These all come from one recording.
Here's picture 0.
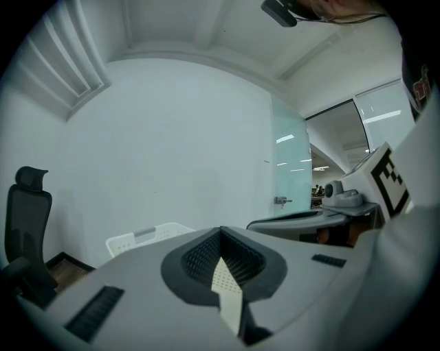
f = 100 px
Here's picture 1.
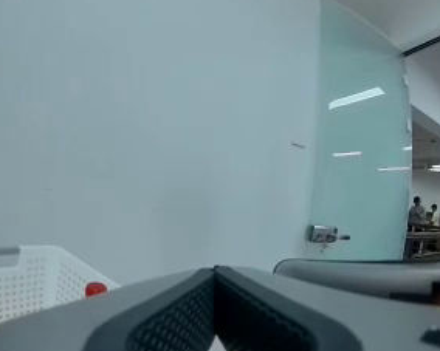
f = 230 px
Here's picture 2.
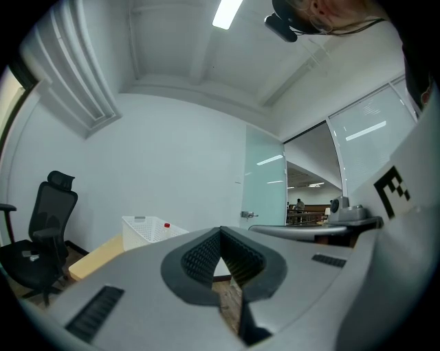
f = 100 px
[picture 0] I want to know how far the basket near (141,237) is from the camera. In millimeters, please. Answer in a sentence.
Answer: From the lens, the basket near (141,237) is about 248 millimetres away.
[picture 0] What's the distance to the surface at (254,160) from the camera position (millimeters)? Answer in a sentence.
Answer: From the lens, the surface at (254,160) is about 1057 millimetres away.
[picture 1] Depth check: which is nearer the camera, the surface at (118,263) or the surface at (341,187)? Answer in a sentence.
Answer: Of the surface at (341,187) and the surface at (118,263), the one nearer the lens is the surface at (118,263).
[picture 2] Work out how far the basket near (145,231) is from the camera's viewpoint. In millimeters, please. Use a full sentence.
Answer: The distance between the camera and the basket near (145,231) comes out to 592 millimetres.
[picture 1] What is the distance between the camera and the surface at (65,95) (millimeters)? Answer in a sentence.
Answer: The camera sees the surface at (65,95) at a depth of 800 millimetres.
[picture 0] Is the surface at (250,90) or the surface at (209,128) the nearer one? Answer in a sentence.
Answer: In the depth comparison of the surface at (250,90) and the surface at (209,128), the closer one is the surface at (209,128).
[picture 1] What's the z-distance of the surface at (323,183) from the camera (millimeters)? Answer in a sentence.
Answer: The estimated depth of the surface at (323,183) from the camera is 1147 millimetres.
